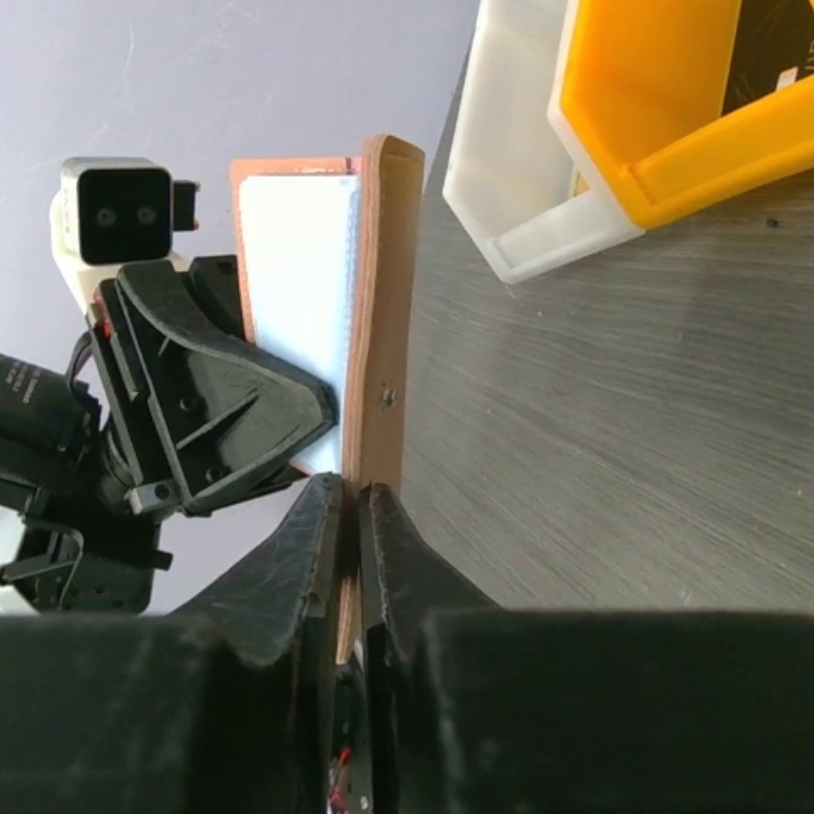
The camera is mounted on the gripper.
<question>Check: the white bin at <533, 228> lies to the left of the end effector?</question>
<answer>no</answer>
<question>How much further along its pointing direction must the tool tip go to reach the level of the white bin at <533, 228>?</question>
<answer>0.235 m</answer>
